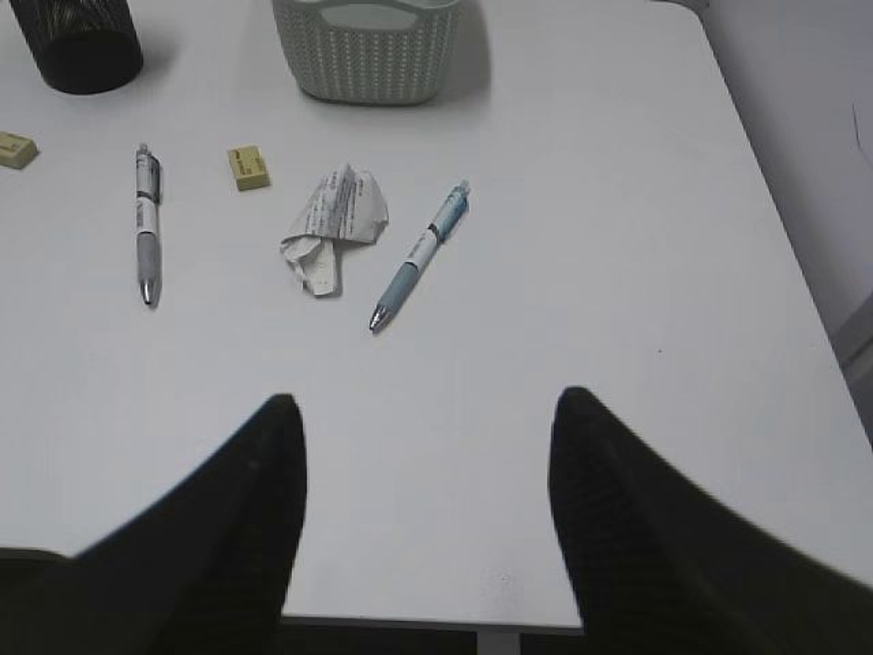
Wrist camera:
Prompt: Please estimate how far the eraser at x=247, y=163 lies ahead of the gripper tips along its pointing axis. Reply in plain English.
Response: Only counting the approach direction, the eraser at x=247, y=163 is forward of the fingertip plane by 37.4 centimetres.

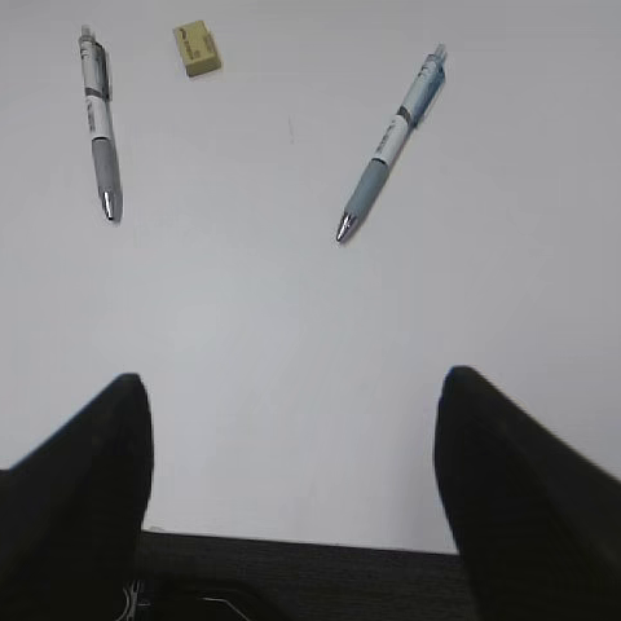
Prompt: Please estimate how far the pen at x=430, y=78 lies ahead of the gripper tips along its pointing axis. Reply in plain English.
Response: Only counting the approach direction, the pen at x=430, y=78 is forward of the fingertip plane by 30.0 centimetres.

